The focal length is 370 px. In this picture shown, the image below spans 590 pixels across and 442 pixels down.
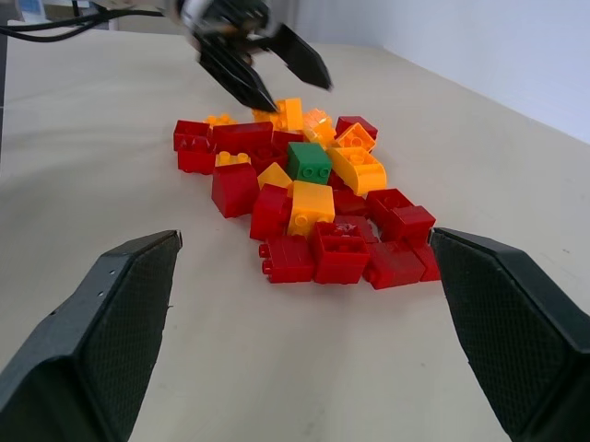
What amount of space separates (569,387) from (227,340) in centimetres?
16.4

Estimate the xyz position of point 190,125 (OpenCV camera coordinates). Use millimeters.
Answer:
(-94, -89, 344)

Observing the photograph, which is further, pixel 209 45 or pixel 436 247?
pixel 209 45

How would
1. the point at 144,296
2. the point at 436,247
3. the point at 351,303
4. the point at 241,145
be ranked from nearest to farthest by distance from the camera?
the point at 144,296, the point at 436,247, the point at 351,303, the point at 241,145

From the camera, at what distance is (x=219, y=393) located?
0.173 metres

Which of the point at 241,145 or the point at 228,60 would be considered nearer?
the point at 228,60

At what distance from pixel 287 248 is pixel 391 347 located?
0.293 ft

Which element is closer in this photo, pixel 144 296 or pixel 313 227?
pixel 144 296

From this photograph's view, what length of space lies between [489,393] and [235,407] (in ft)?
0.414

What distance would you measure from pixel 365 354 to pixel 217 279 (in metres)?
0.099

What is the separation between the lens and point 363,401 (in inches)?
7.08

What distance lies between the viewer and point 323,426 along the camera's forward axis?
0.550 ft

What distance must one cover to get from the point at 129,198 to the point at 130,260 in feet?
0.744

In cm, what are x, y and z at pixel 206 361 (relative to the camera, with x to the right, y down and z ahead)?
(-4.2, 7.3, 18.5)

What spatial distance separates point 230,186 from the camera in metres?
0.273

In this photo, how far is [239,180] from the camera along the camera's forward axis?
0.278 m

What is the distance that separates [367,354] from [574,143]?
1.882 feet

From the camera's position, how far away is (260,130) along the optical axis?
0.343 meters

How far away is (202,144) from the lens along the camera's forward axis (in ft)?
1.071

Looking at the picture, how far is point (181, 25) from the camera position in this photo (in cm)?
26.9

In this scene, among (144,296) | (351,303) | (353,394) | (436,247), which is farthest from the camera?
(351,303)

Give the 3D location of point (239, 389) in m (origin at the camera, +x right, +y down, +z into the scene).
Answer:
(-0.025, 0.083, 0.176)

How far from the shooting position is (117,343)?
64mm
